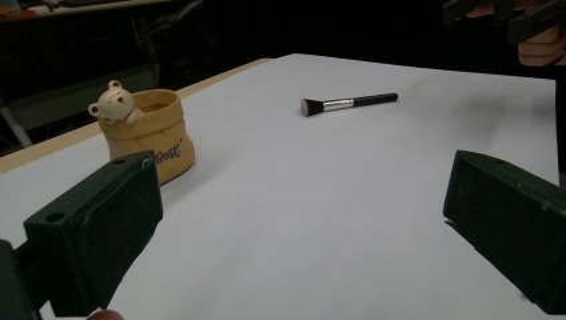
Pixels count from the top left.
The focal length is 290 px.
<question>distance camera the spot at pixel (x=383, y=244)
Round it.</question>
<answer>Estimated at 22cm.</answer>
<question>Judging from the image, how far is the spot at pixel (x=103, y=222) from the spot at pixel (x=175, y=178)? Round it.</question>
<answer>approx 25cm</answer>
<question>The spot at pixel (x=318, y=111) vs the spot at pixel (x=130, y=130), which is nearer the lens?</question>
<answer>The spot at pixel (x=130, y=130), by the look of it.</answer>
<question>What distance is the spot at pixel (x=175, y=178) from the camera at? Round it.</question>
<answer>About 31cm from the camera.</answer>
